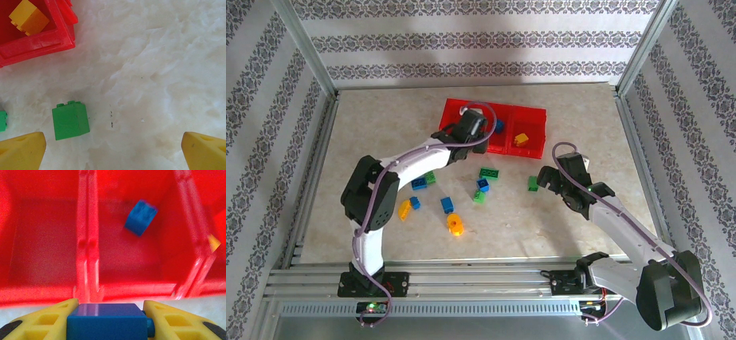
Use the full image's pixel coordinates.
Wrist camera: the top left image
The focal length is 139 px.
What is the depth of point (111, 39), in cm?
20.5
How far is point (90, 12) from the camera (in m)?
0.221
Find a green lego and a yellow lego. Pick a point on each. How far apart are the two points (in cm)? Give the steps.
Green lego: pixel (70, 121), depth ~ 16.2 cm
Yellow lego: pixel (29, 16), depth ~ 20.2 cm
Offset across the image ~ 16.1 cm
Depth offset = 20.2 - 16.2 = 4.0 cm
Total distance = sqrt(offset across the image**2 + depth offset**2) = sqrt(16.1**2 + 4.0**2) = 16.6 cm
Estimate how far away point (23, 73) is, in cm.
23.0
